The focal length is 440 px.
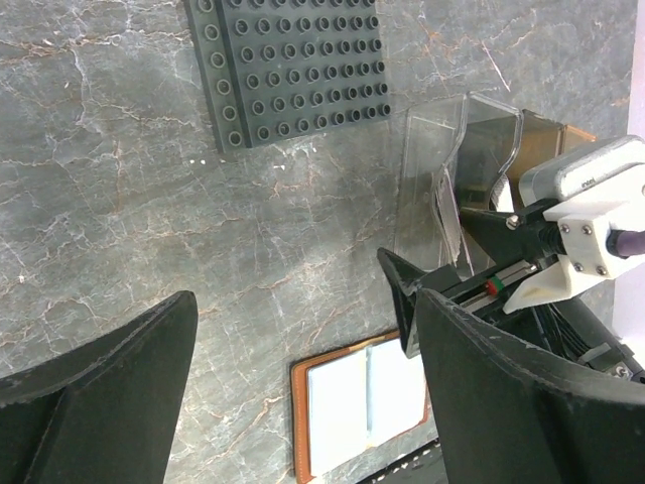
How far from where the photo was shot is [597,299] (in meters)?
0.698

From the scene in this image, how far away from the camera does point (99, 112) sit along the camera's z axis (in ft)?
0.787

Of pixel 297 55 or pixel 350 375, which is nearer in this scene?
pixel 297 55

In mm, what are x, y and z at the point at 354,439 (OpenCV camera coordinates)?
(27, 172, 379)

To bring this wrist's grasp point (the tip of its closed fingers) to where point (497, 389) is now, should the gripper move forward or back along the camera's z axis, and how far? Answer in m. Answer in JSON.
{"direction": "back", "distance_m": 0.064}

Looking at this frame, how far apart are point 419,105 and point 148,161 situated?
0.248 meters

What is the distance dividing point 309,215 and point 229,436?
172 millimetres

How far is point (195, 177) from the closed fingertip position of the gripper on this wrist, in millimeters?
161

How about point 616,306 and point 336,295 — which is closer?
point 336,295

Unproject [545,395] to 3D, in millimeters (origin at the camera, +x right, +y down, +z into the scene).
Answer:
(35, 24, 68)

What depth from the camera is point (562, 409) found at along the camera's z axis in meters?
0.064

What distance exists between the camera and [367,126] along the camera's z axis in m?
0.361

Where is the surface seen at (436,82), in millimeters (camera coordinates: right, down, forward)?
(106, -149, 408)

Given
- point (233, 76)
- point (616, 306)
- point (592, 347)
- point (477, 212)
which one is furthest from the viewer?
point (616, 306)

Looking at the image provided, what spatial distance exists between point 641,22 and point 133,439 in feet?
2.901

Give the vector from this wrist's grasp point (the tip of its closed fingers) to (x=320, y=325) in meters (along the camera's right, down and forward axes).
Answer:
(0.005, 0.048, 0.204)

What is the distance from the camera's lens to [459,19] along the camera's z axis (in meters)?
0.417

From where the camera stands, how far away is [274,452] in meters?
0.338

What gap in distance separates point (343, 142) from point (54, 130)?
0.200 metres

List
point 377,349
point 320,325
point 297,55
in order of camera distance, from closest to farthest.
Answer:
point 297,55 → point 320,325 → point 377,349

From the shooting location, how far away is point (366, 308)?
382 millimetres

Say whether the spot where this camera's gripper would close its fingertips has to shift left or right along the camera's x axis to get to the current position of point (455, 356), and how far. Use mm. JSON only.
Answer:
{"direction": "right", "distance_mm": 39}

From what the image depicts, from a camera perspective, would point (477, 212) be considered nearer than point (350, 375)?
Yes

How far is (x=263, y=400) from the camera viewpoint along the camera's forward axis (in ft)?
1.072

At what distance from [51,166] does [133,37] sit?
87 mm

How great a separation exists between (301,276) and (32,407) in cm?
27.9

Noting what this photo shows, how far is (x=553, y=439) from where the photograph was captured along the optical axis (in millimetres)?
66
